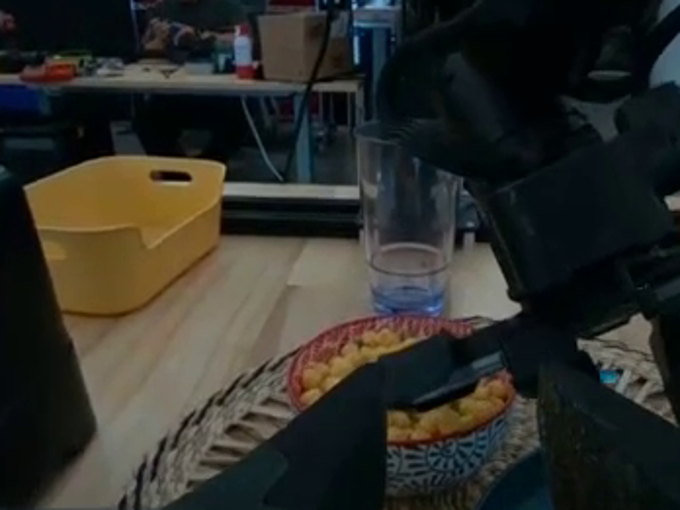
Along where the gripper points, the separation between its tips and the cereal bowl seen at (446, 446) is 142 millimeters.
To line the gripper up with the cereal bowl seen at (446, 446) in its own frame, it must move 106 millimeters down.
